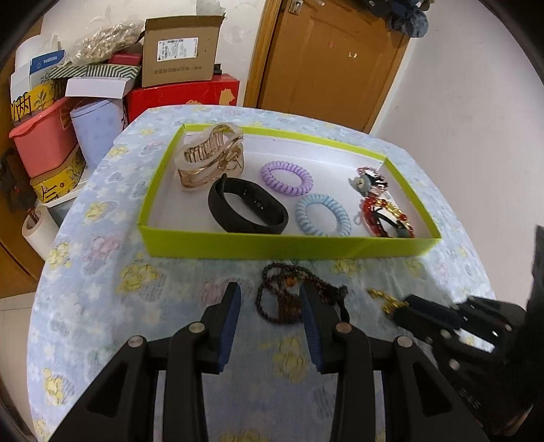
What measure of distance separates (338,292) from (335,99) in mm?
1146

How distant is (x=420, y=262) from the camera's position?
0.185 metres

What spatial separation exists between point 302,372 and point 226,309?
6.4 centimetres

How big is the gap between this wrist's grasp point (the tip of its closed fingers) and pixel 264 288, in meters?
0.006

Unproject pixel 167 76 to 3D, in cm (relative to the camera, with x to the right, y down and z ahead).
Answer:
(-32.5, -50.2, 46.8)

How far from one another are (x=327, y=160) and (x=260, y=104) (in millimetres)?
767

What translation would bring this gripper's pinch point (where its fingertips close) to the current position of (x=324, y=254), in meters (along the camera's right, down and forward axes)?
(0.042, -0.019, 0.022)

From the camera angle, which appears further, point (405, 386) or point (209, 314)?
point (209, 314)

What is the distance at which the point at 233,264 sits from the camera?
0.469 ft

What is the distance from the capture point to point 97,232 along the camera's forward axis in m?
0.131

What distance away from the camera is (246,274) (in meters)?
0.141

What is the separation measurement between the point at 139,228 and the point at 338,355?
0.122 meters

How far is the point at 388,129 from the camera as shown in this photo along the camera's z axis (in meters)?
1.151

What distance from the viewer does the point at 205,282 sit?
131 millimetres

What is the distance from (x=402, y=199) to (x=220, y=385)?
0.277 meters

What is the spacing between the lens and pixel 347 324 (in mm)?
78

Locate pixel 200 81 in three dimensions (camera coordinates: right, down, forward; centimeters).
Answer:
(-23.0, -51.2, 54.1)

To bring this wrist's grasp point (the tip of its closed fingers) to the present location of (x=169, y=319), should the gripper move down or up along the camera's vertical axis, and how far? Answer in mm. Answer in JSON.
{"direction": "down", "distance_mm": 18}

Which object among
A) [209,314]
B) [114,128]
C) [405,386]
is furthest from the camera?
[114,128]

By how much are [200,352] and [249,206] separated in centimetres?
12.7

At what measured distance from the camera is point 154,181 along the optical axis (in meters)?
0.136

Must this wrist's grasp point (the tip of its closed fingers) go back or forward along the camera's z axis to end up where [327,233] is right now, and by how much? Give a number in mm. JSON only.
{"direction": "forward", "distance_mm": 48}

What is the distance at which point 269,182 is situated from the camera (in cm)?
19.8

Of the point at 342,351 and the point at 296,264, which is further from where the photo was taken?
the point at 296,264

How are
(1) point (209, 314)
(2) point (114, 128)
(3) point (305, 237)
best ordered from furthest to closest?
(2) point (114, 128) → (3) point (305, 237) → (1) point (209, 314)

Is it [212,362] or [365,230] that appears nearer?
[212,362]

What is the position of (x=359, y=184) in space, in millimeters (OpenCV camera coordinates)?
(106, -56, 223)
